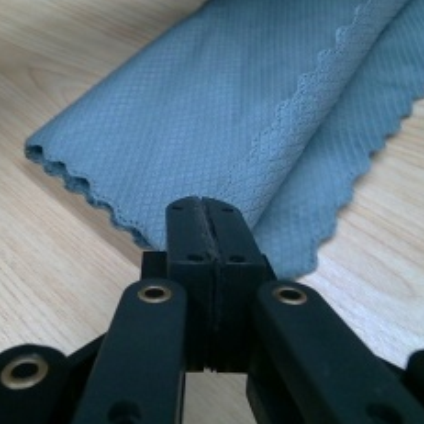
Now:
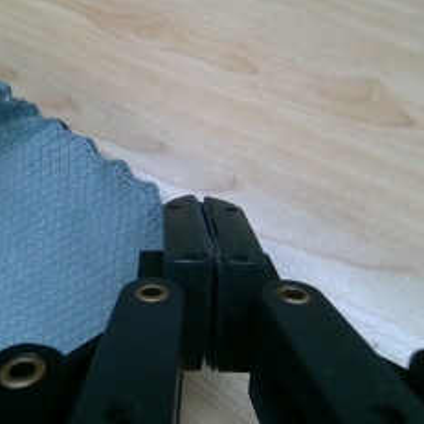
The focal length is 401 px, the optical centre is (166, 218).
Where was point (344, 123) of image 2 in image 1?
out of view
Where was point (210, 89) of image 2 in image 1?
out of view
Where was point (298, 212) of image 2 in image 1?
out of view
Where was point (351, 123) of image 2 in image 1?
out of view
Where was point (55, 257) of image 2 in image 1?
out of view
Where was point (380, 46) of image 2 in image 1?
out of view
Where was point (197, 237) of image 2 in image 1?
on the gripper
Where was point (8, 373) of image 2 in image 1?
on the gripper
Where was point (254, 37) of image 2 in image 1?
out of view
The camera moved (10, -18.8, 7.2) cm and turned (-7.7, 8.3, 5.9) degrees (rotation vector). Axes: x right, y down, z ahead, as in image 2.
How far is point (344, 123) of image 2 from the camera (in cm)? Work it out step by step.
In image 1: out of view, so can't triangulate
Estimated depth ~ 16.2 cm
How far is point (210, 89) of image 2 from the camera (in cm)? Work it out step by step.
In image 1: out of view, so can't triangulate
Estimated depth ~ 17.6 cm
